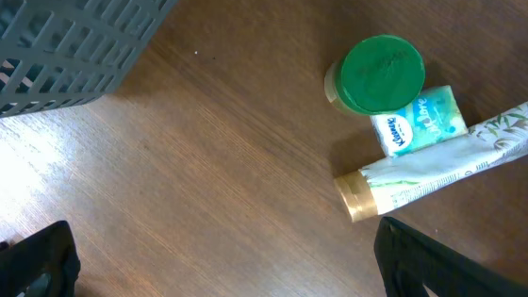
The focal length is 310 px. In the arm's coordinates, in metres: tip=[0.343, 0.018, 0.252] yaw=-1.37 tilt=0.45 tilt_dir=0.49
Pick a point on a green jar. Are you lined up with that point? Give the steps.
Green jar: at (373, 80)
Where the gripper would land: (257, 153)
Error right in the picture ≈ 0.098 m
Error up in the picture ≈ 0.071 m
Picture right, in the arm's axes = (cos(yaw), sin(yaw)) = (cos(-1.37), sin(-1.37)) = (0.199, -0.980)
Picture up, in the arm's axes = (-sin(yaw), cos(yaw)) = (0.980, 0.199)
Move = error right * picture right + error up * picture up = 0.098 * (0.199, -0.980) + 0.071 * (0.980, 0.199) = (0.089, -0.082) m
Target = tip + move = (0.343, 0.018) + (0.089, -0.082) = (0.432, -0.064) m
Length of the move = sqrt(0.089^2 + (-0.082)^2) = 0.121 m
Lined up (within 0.02 m)? 0.121 >= 0.02, so no
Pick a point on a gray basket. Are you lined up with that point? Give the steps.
Gray basket: at (42, 23)
Where the gripper would land: (257, 153)
Error right in the picture ≈ -0.124 m
Error up in the picture ≈ 0.094 m
Picture right, in the arm's axes = (cos(yaw), sin(yaw)) = (cos(-1.37), sin(-1.37)) = (0.199, -0.980)
Picture up, in the arm's axes = (-sin(yaw), cos(yaw)) = (0.980, 0.199)
Move = error right * picture right + error up * picture up = -0.124 * (0.199, -0.980) + 0.094 * (0.980, 0.199) = (0.067, 0.140) m
Target = tip + move = (0.343, 0.018) + (0.067, 0.140) = (0.410, 0.158) m
Length of the move = sqrt(0.067^2 + 0.140^2) = 0.155 m
Lined up (within 0.02 m)? 0.155 >= 0.02, so no
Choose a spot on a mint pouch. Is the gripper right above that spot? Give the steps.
Mint pouch: at (426, 123)
Where the gripper would land: (257, 153)
Error right in the picture ≈ 0.166 m
Error up in the picture ≈ 0.037 m
Picture right, in the arm's axes = (cos(yaw), sin(yaw)) = (cos(-1.37), sin(-1.37)) = (0.199, -0.980)
Picture up, in the arm's axes = (-sin(yaw), cos(yaw)) = (0.980, 0.199)
Move = error right * picture right + error up * picture up = 0.166 * (0.199, -0.980) + 0.037 * (0.980, 0.199) = (0.069, -0.155) m
Target = tip + move = (0.343, 0.018) + (0.069, -0.155) = (0.412, -0.137) m
Length of the move = sqrt(0.069^2 + (-0.155)^2) = 0.170 m
Lined up (within 0.02 m)? 0.170 >= 0.02, so no
